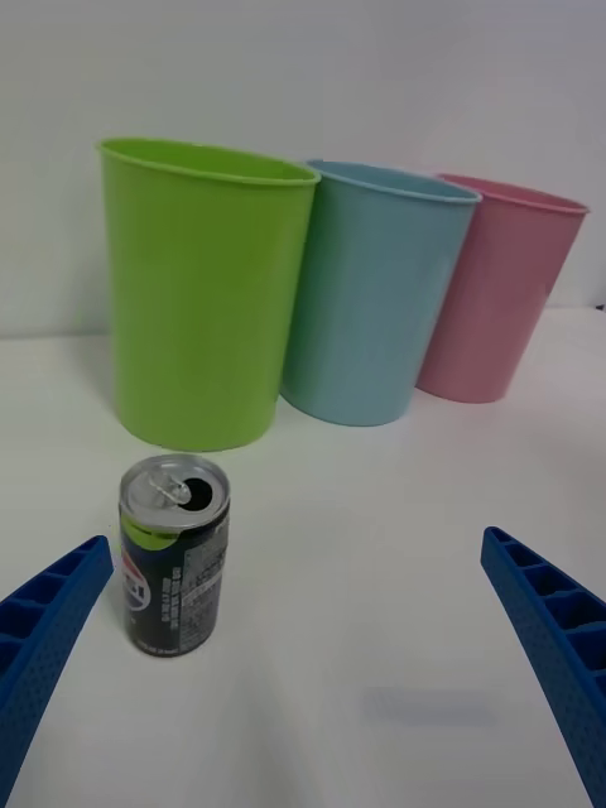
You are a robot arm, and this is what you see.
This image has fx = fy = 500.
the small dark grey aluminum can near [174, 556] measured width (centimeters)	5
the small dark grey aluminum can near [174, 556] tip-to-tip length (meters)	0.11
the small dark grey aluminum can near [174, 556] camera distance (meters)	0.23
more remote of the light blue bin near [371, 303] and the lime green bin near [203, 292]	light blue bin
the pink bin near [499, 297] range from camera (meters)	0.51
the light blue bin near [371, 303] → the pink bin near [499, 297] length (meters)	0.17
